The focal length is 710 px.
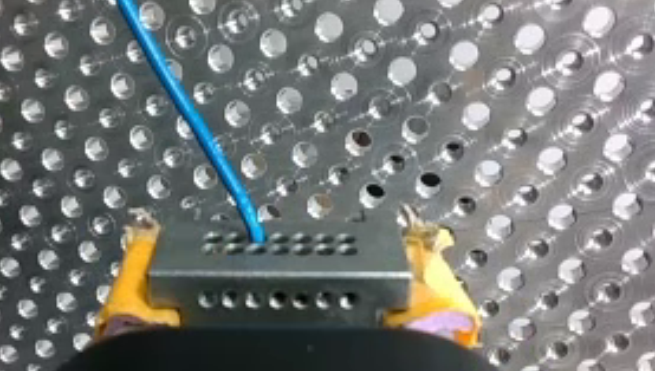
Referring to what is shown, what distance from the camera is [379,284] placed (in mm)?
117

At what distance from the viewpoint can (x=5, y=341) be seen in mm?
308

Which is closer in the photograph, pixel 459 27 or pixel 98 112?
pixel 459 27

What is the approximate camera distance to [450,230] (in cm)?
25.4

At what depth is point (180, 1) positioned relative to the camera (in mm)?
244

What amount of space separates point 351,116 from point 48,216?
0.132 metres

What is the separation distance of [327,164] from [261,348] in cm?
17.4

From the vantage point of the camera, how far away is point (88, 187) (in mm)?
275

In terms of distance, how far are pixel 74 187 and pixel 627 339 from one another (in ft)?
0.700

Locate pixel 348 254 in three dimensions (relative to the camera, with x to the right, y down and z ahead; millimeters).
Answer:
(4, 12, 121)

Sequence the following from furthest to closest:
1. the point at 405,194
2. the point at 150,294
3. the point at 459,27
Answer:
the point at 405,194 → the point at 459,27 → the point at 150,294

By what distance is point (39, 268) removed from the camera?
0.292 m

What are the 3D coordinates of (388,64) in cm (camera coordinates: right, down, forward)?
(2.0, -4.0, 23.9)

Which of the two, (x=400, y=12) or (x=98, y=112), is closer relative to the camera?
(x=400, y=12)

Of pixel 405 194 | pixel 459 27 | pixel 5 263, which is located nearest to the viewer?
pixel 459 27

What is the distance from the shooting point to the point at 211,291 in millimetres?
117

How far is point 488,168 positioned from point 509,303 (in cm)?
5.1

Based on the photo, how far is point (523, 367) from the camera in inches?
10.47

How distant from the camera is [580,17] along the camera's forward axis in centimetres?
22.4

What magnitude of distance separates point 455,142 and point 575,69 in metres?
0.043

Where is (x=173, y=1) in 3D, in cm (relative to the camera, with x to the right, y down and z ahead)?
(-5.3, -6.4, 24.5)

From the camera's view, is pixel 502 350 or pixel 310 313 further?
pixel 502 350

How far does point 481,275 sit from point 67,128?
0.544 ft
